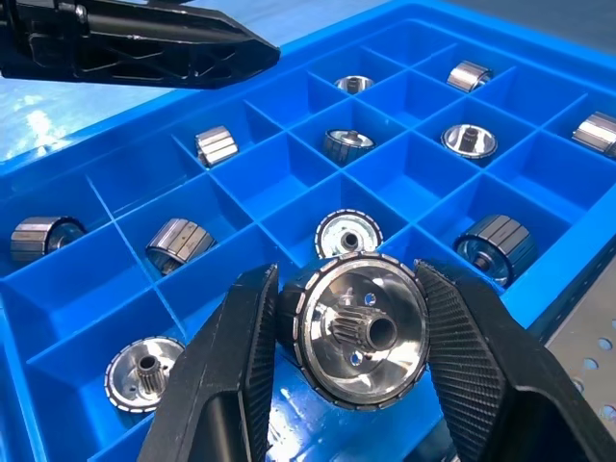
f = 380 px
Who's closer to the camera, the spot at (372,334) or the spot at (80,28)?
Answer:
Pretty sure it's the spot at (372,334).
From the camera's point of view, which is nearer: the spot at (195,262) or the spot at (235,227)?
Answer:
the spot at (195,262)
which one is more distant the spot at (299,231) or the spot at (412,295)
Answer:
Looks like the spot at (299,231).
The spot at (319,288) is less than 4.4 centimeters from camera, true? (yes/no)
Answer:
No
